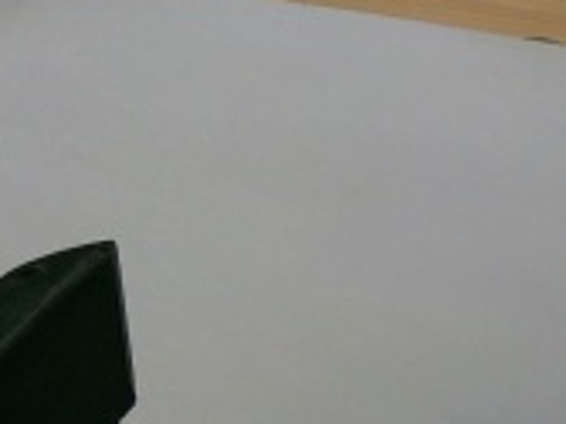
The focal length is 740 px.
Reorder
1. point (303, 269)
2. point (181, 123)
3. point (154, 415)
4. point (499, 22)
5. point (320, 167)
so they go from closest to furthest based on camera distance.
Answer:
point (154, 415) < point (303, 269) < point (320, 167) < point (181, 123) < point (499, 22)

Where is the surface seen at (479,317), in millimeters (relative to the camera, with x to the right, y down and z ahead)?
(72, 38, 261)

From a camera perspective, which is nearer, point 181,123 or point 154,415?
point 154,415

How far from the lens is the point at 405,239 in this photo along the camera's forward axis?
0.300m

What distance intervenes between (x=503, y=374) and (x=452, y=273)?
5.1cm

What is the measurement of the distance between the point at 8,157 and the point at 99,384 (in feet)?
1.122

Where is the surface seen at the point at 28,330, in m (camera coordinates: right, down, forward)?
(-0.024, 0.012, 0.077)

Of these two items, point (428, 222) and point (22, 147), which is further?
point (22, 147)

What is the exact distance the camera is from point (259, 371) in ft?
0.874

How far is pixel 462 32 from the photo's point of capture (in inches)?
16.24

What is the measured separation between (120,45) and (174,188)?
0.526 ft

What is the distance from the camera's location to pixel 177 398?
0.875 ft

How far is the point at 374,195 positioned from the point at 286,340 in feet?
0.275

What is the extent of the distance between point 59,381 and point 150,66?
38.9 centimetres

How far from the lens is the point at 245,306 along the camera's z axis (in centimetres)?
29.1

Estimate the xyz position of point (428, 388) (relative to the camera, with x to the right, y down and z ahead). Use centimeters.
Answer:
(4.9, 6.0, 24.4)

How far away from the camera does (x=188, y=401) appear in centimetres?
26.4

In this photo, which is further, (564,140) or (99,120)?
(99,120)

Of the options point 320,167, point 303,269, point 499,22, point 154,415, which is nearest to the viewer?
point 154,415

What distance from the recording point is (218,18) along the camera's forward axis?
18.94 inches

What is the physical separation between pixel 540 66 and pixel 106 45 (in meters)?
0.267

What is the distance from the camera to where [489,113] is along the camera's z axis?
35.0 cm

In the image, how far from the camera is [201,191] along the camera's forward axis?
0.352m
